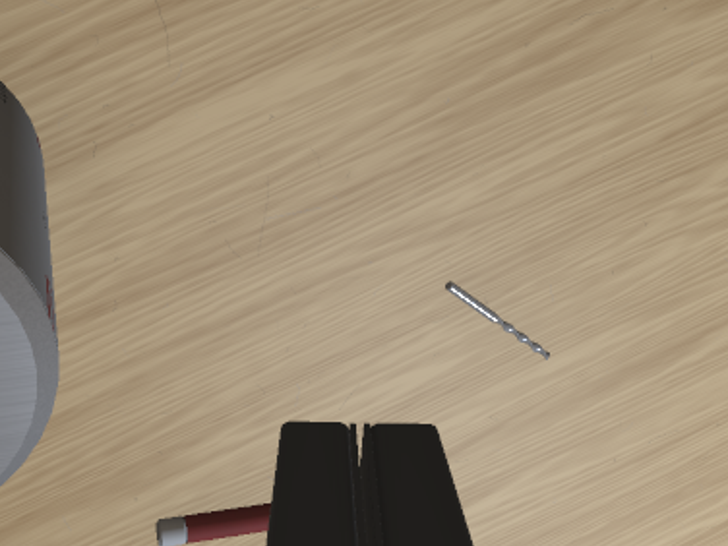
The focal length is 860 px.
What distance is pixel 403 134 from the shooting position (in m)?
0.282

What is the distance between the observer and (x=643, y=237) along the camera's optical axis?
13.38 inches

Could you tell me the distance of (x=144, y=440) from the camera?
30.3 centimetres

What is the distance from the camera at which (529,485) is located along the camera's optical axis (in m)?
0.384

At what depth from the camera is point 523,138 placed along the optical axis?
300mm

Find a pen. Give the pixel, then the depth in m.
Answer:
(213, 525), 0.322 m

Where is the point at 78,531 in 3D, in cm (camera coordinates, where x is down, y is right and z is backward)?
(9.4, -10.5, -31.2)

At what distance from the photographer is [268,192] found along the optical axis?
275mm

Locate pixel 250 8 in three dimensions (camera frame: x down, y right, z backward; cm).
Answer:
(-7.7, -3.3, -24.4)

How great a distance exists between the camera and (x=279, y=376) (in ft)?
1.020

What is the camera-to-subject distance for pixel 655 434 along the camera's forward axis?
1.300 feet
